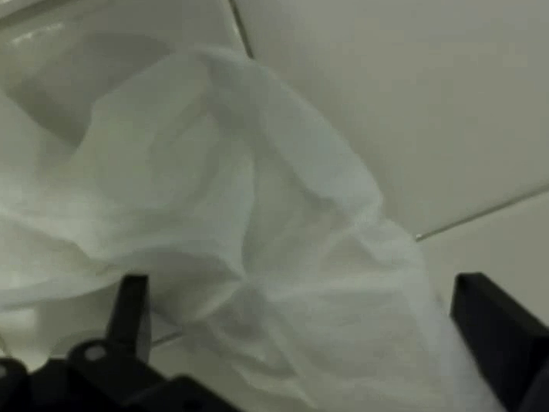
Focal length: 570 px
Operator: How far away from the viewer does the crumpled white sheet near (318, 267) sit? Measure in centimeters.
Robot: about 17.4 cm
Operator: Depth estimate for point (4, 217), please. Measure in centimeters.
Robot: about 15.8 cm
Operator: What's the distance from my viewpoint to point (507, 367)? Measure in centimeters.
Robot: about 14.0 cm
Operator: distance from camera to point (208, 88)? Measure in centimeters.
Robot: about 16.6 cm
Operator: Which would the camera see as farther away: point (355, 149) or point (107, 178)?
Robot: point (355, 149)
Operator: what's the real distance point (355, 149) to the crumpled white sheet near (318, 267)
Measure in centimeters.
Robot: about 4.1 cm
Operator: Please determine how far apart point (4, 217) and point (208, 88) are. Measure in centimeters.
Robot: about 7.1 cm
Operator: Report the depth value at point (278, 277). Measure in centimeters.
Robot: about 17.3 cm
